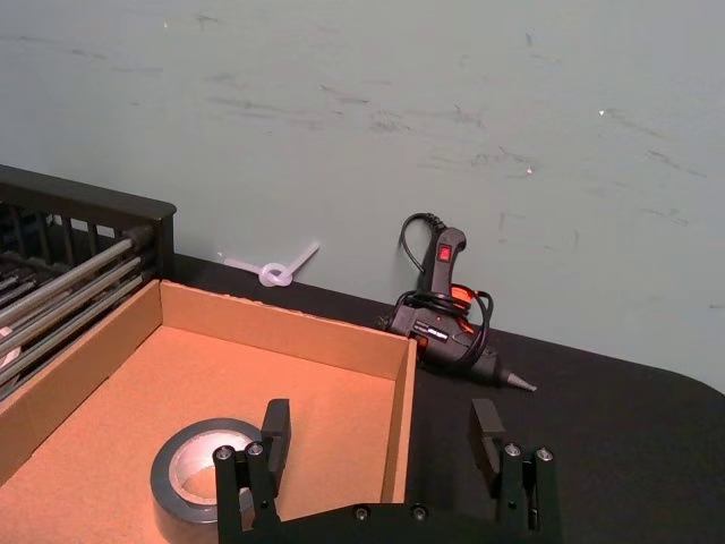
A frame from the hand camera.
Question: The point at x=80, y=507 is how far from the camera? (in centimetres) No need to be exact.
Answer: 22 cm

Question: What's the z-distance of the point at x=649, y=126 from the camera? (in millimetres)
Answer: 310 mm

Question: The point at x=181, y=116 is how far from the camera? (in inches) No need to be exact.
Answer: 15 in

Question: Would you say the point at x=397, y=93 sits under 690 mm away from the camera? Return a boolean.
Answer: true

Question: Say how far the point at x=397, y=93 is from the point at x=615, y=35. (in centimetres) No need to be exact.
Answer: 15 cm

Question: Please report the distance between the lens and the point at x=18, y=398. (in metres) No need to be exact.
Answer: 0.22 m

